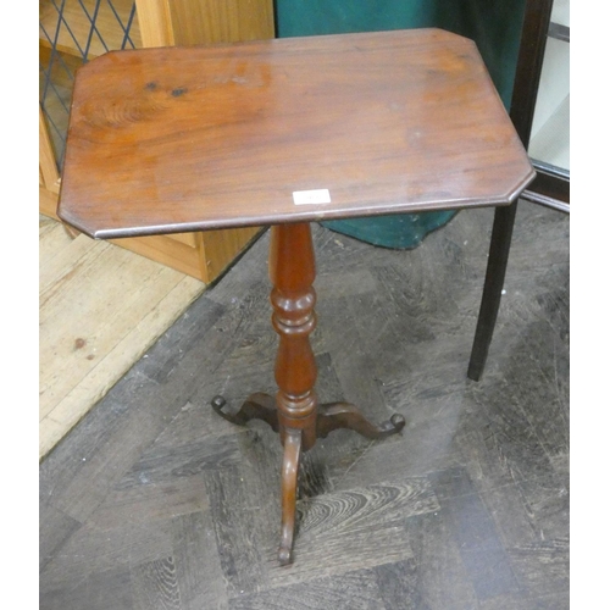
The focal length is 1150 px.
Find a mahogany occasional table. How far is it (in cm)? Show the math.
Position in the image: (286, 168)
Endpoints: (62, 190), (520, 147)
Apparent size = sqrt((520 - 62)^2 + (190 - 147)^2) = 460 px
Real size ≈ 57.1 cm
Distance = focal length * real size / apparent size = 1150 * 57.1 / 460 = 142.8 cm
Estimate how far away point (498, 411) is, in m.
1.926
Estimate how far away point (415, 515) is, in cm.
179.4
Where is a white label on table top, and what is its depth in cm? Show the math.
Position in the image: (311, 197)
Endpoints: (293, 198), (330, 195)
Apparent size = sqrt((330 - 293)^2 + (198 - 195)^2) = 37 px
Real size ≈ 4.3 cm
Distance = focal length * real size / apparent size = 1150 * 4.3 / 37 = 133.6 cm
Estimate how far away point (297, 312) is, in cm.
160.4
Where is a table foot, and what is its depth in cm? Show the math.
Position in the image: (289, 493)
Endpoints: (284, 565), (293, 430)
Apparent size = sqrt((293 - 284)^2 + (565 - 430)^2) = 135 px
Real size ≈ 20.6 cm
Distance = focal length * real size / apparent size = 1150 * 20.6 / 135 = 175.5 cm
